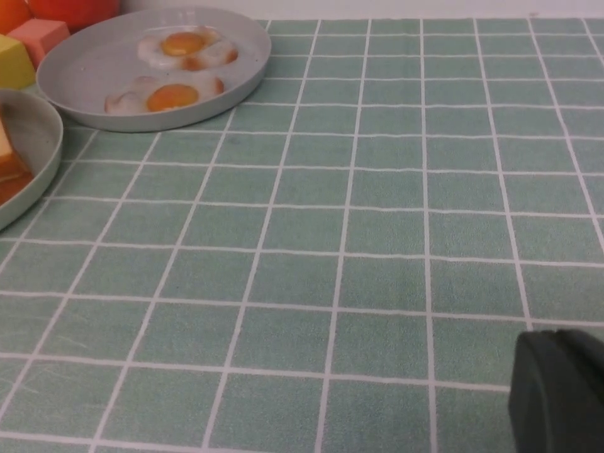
Comparing how far the point at (250, 149) and the point at (187, 329) are from the camera, the nearer is the point at (187, 329).
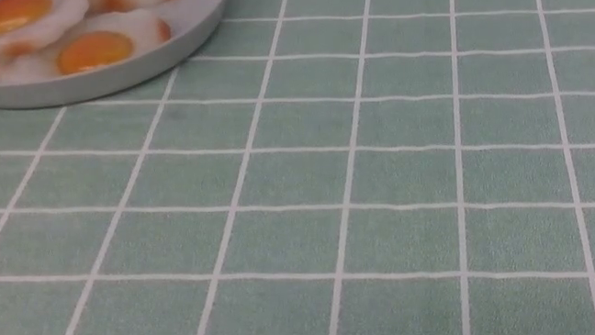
Comparing how far the point at (427, 302) and the point at (471, 9) are from the camera, the nearer is the point at (427, 302).
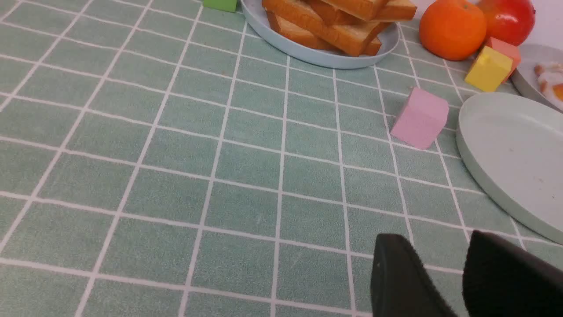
Comparing how far the point at (329, 297) and the point at (198, 30) are from the camera, the nearer is the point at (329, 297).
